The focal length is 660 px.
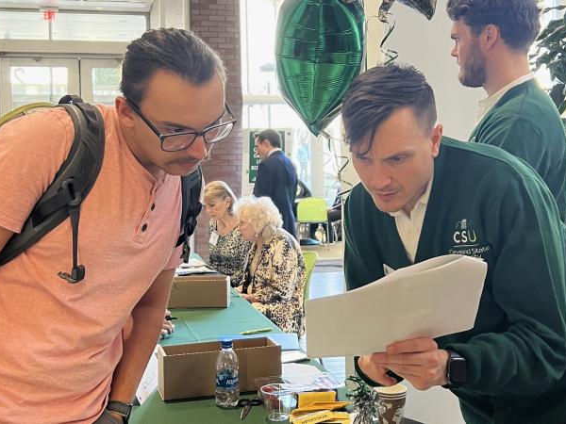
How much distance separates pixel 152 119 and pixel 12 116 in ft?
0.83

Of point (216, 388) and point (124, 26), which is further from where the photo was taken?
point (124, 26)

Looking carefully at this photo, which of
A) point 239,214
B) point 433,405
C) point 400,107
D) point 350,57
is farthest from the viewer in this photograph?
point 239,214

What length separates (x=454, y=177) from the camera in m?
1.18

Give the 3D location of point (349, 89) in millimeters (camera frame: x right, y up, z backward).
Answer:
(117, 216, -1158)

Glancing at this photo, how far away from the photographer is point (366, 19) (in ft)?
5.35

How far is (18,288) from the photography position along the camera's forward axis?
1.23 meters

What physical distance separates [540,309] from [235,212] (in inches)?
129

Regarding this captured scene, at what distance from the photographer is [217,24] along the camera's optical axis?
25.5 feet

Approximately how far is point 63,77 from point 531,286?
27.8 ft

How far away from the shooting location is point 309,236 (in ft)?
39.2

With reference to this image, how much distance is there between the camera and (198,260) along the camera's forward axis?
481 cm

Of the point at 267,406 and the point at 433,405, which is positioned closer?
the point at 267,406

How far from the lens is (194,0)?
7.66 m

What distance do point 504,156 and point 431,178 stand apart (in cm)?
14

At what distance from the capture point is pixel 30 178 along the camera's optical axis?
1151 mm

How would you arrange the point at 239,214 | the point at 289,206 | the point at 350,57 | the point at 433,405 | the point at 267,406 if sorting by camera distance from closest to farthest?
the point at 350,57, the point at 267,406, the point at 433,405, the point at 239,214, the point at 289,206

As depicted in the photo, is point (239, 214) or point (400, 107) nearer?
point (400, 107)

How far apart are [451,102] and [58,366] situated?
1622 millimetres

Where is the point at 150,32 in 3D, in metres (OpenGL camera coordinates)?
(-0.25, 0.34, -1.27)

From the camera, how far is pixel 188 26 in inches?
299

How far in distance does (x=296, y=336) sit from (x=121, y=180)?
155 cm

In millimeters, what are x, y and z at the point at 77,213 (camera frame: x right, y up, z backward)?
(-377, -3, -1221)
